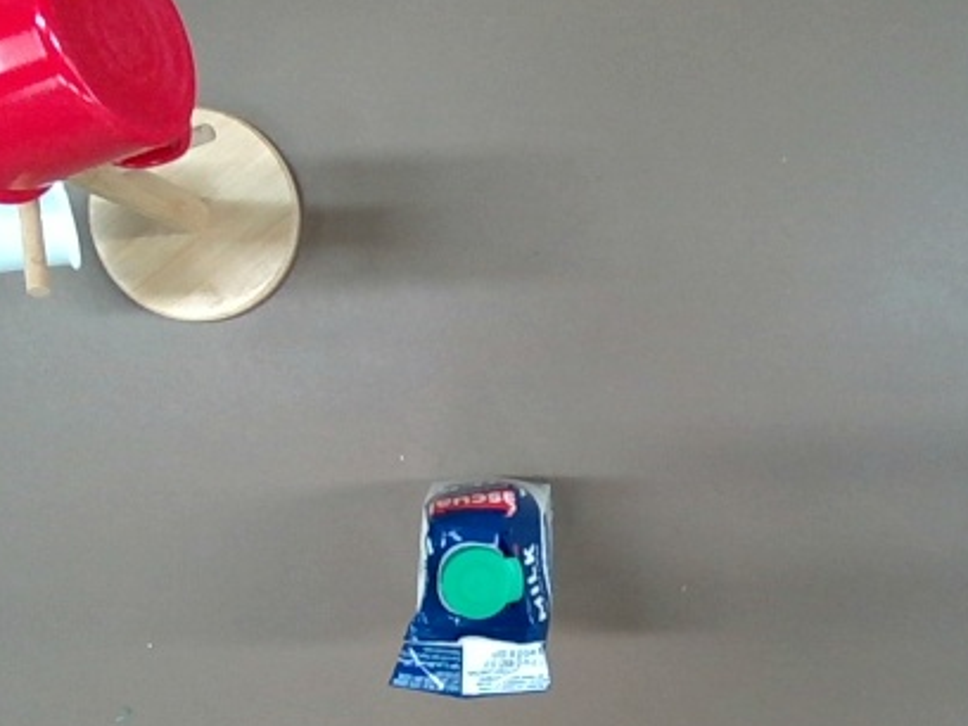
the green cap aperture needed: 3.7 cm
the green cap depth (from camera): 39.3 cm
